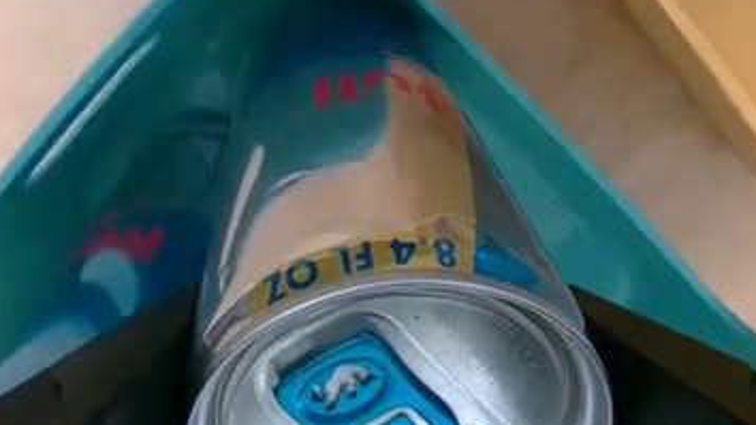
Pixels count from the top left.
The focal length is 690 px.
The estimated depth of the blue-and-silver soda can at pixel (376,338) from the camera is 7.8cm.
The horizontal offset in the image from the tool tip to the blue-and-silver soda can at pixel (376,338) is 0.5cm left.
